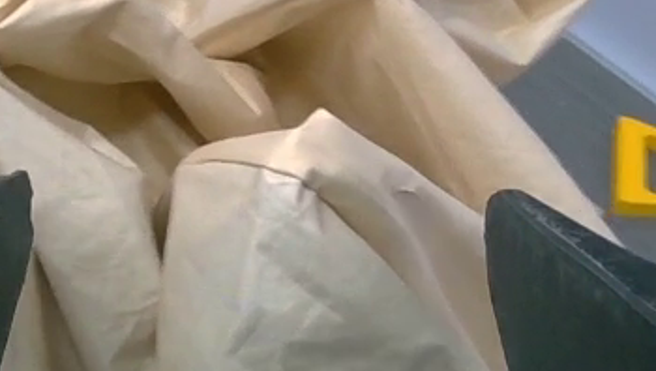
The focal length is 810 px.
### I'd like the distance from the camera to the spot at column 238, row 255.
14.4 cm.

### Next, the distance between the spot at column 238, row 255 and the spot at column 263, row 334.
1.4 cm.

### How far is the spot at column 503, row 141 from me, looking through this camera?
20.1 cm.

### does the camera sit more than 7 cm from the spot at column 47, row 238
Yep.

